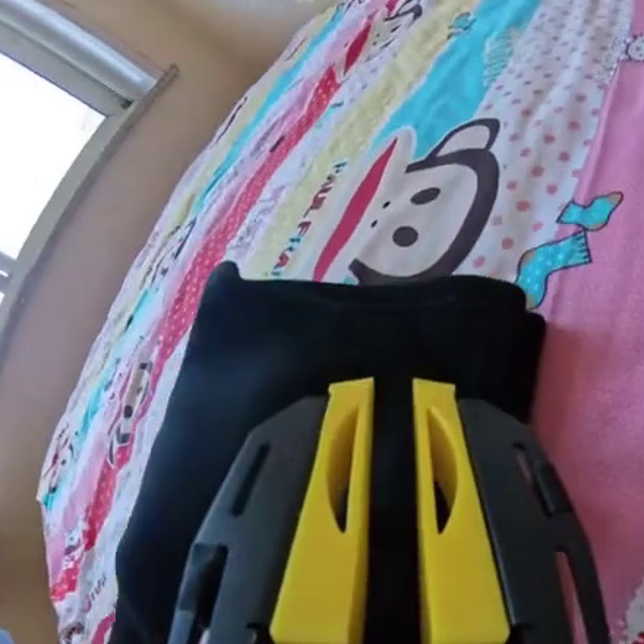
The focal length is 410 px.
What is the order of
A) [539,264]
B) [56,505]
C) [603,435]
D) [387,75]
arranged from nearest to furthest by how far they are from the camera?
[603,435] → [539,264] → [387,75] → [56,505]

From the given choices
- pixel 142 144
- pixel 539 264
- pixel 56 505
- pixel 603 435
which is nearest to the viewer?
pixel 603 435

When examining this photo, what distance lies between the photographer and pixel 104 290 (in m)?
1.33

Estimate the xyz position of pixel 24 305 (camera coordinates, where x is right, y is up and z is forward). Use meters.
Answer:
(-1.013, 0.099, 1.209)

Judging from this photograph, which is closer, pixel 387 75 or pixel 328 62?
pixel 387 75

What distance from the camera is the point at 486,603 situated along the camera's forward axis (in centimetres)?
5.2

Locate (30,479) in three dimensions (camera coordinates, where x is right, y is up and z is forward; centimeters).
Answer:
(-105.0, -48.9, 117.3)

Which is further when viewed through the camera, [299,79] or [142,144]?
[142,144]

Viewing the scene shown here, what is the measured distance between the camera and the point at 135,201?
1.37m

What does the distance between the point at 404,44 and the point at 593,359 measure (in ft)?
1.75

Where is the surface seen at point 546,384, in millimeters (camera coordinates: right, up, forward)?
(100, -25, 162)

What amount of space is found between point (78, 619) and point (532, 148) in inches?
27.06

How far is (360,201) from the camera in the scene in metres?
0.35

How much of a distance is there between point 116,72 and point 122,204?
58.1 centimetres

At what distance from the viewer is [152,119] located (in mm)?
1373

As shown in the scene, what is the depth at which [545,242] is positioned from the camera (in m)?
0.20

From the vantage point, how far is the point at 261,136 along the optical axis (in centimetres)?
76.4

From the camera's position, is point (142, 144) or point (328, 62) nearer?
point (328, 62)

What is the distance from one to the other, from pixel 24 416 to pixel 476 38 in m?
1.56

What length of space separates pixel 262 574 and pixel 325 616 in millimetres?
14

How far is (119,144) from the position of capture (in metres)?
1.33

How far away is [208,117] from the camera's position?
1.47 m
